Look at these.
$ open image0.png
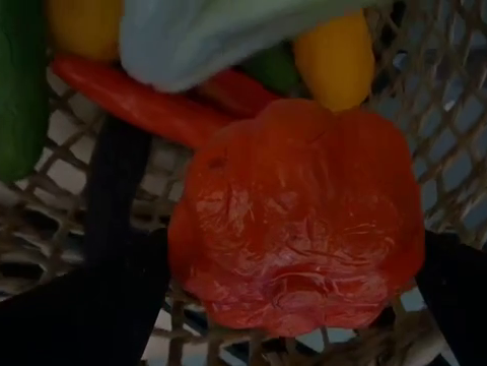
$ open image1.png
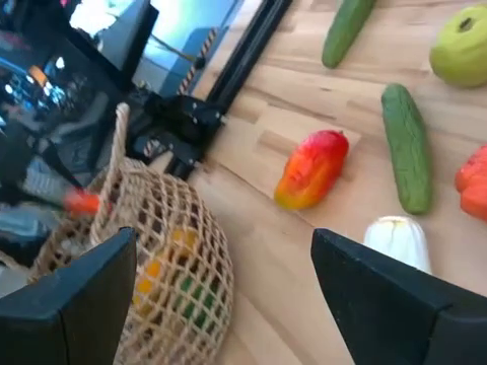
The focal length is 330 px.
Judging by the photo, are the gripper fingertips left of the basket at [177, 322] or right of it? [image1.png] right
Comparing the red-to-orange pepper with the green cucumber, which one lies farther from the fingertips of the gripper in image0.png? green cucumber
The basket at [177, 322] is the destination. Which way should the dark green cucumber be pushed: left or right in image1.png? left
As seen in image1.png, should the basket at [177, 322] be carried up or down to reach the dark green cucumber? up
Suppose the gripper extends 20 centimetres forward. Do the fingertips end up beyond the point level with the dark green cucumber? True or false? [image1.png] False
